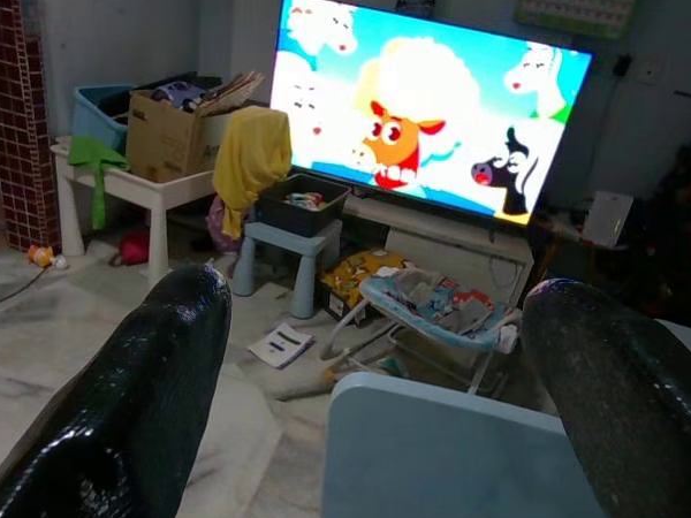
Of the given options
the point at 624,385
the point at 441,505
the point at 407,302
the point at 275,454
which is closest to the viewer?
the point at 624,385

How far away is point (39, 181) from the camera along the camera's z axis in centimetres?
146.6

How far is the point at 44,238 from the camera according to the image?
5.046 ft

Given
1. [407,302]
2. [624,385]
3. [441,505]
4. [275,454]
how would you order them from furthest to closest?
[407,302], [275,454], [441,505], [624,385]

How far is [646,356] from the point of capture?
0.228 feet

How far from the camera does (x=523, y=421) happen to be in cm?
44.3

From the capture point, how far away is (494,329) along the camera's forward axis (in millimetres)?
1179

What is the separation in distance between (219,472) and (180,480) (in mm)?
1065

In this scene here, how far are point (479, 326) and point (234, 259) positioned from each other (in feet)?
3.026

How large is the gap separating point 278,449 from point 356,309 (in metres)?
0.409

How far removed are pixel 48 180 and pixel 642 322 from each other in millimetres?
1752

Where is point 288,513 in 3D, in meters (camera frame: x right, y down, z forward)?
(-0.118, 0.527, 0.969)

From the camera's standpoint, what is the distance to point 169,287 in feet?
0.288

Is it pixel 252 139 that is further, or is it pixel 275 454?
pixel 252 139

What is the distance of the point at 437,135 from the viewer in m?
1.725

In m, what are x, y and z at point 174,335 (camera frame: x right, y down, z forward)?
(-0.027, 0.012, 0.073)

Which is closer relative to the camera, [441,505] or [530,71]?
[441,505]

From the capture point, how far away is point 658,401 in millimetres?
65

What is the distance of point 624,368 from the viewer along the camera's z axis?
0.234 ft

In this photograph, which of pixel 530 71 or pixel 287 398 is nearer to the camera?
pixel 287 398

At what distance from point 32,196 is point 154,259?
1.479 ft

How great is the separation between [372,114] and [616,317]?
69.43 inches

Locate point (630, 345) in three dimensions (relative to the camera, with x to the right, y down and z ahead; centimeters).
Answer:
(4.4, 1.3, 7.2)
